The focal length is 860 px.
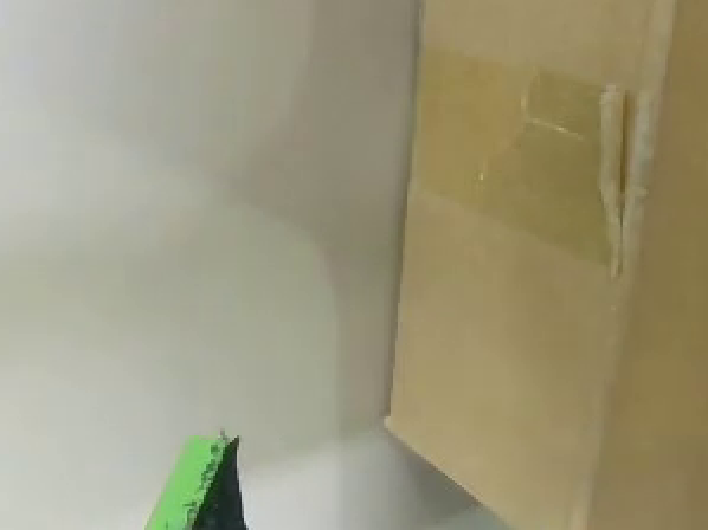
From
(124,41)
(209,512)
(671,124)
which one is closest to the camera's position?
(209,512)

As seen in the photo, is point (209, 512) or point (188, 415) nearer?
point (209, 512)

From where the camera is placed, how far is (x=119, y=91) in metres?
0.235

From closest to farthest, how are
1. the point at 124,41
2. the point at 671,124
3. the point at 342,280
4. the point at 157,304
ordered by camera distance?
1. the point at 671,124
2. the point at 124,41
3. the point at 157,304
4. the point at 342,280

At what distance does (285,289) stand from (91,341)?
0.069 m

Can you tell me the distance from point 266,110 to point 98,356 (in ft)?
0.304

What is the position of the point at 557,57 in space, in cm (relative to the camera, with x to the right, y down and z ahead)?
(5.5, -5.7, 22.7)

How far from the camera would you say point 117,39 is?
230mm

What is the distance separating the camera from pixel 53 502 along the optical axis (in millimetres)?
265

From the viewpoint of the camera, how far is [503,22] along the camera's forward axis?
244mm

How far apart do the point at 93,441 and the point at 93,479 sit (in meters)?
0.015

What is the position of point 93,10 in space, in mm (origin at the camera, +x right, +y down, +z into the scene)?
(-73, -69, 223)

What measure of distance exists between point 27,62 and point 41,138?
0.071 feet

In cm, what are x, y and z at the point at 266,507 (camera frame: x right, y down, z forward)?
(-3.4, 9.2, 31.7)

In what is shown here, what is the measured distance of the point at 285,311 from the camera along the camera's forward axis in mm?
293

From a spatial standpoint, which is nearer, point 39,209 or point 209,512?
point 209,512

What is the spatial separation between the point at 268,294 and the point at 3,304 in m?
0.090

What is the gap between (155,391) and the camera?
0.899 ft

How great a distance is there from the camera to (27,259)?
0.775 ft

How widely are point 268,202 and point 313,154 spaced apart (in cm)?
2.1

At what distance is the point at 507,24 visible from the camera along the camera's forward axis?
9.56 inches

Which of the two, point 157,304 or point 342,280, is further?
point 342,280

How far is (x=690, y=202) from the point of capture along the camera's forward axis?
0.178 metres
